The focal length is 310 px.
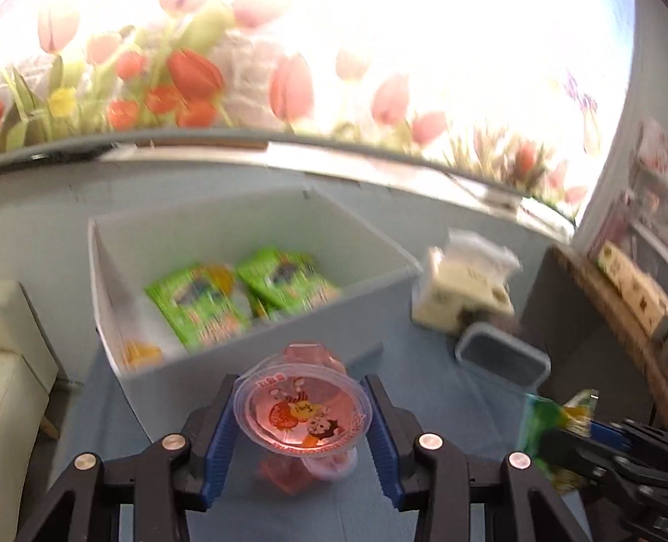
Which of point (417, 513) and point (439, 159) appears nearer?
point (417, 513)

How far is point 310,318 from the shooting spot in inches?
8.93

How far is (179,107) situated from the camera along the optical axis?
0.337 meters

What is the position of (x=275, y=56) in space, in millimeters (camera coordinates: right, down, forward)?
(-67, -283, 332)

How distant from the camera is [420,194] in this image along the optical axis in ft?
1.690

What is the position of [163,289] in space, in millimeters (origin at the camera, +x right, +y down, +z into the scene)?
(-194, 19, 318)

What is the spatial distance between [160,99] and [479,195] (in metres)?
0.617

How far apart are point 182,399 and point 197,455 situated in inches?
5.78

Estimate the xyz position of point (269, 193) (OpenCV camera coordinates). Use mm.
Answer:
(-81, -101, 386)

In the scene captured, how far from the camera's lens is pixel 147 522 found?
37 millimetres

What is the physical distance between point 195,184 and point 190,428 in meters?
0.438

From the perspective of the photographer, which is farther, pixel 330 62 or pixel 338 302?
pixel 330 62

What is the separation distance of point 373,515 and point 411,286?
22.6 centimetres

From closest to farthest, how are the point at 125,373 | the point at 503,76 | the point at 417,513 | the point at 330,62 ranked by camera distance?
1. the point at 125,373
2. the point at 417,513
3. the point at 330,62
4. the point at 503,76

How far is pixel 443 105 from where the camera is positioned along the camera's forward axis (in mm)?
426

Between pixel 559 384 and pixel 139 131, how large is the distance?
166.8 cm

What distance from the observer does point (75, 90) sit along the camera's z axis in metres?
0.261

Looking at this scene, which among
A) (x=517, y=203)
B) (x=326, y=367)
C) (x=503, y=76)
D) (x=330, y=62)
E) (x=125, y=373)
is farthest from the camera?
(x=517, y=203)

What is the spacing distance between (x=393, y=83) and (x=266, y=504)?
0.521m

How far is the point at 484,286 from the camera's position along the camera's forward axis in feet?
1.319

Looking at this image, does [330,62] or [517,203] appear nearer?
[330,62]

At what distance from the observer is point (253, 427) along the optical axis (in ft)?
0.291

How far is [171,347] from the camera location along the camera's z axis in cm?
28.6
